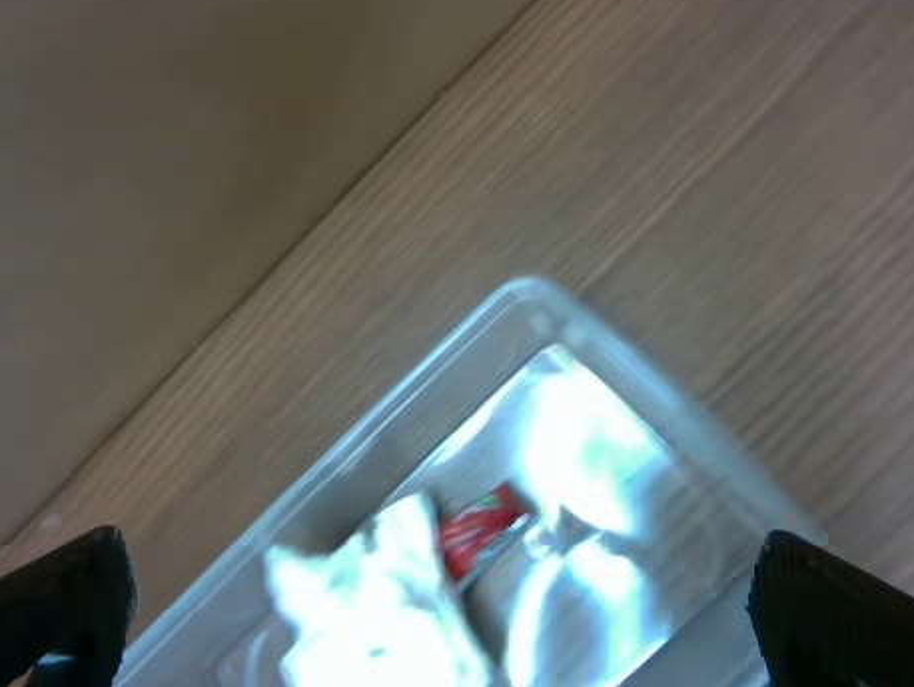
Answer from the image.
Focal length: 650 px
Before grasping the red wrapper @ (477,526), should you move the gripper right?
yes
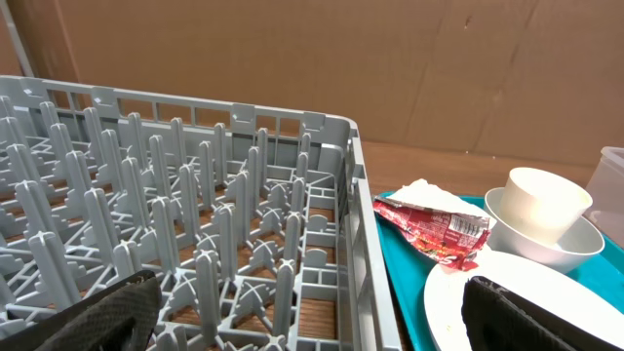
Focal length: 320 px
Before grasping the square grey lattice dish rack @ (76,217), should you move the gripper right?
no
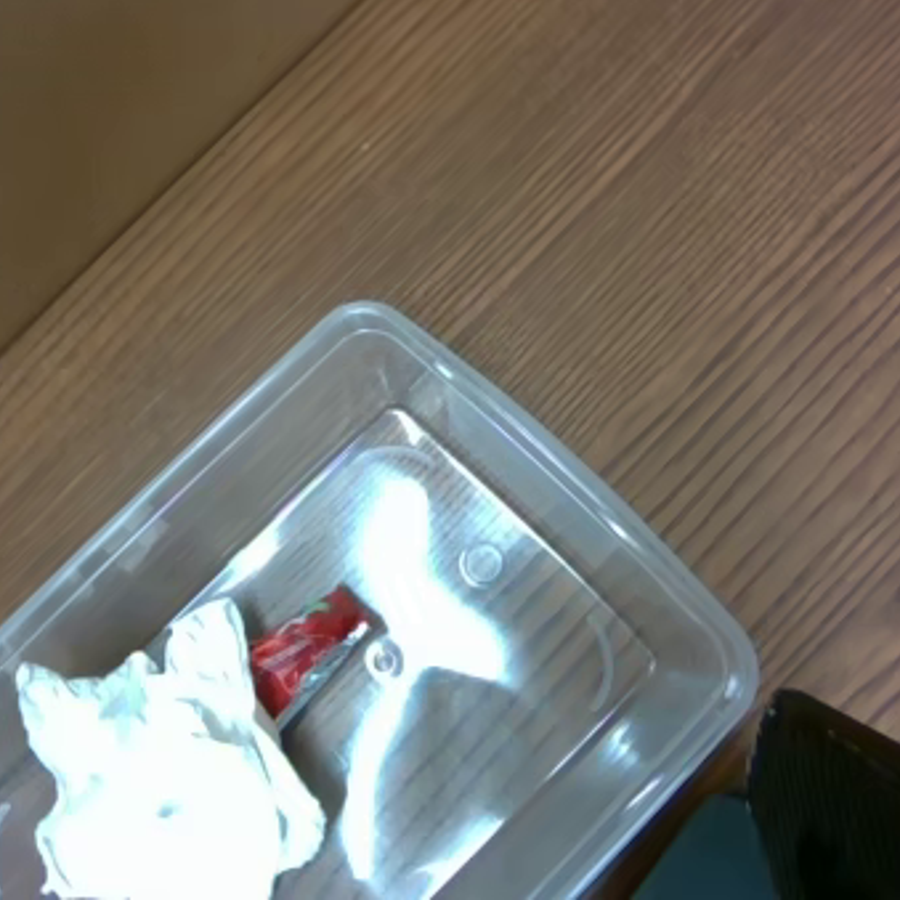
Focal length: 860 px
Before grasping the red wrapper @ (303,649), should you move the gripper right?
no
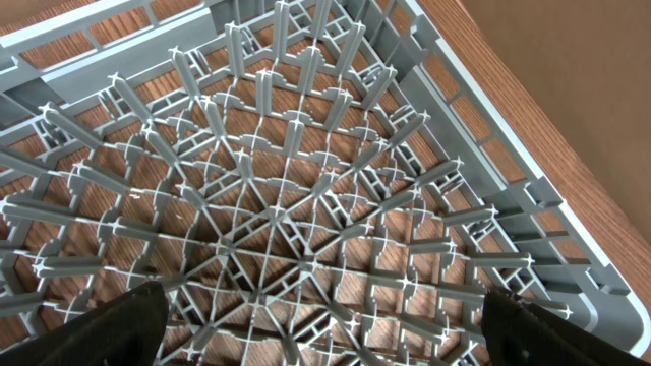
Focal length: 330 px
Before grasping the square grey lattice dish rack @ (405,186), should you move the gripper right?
yes
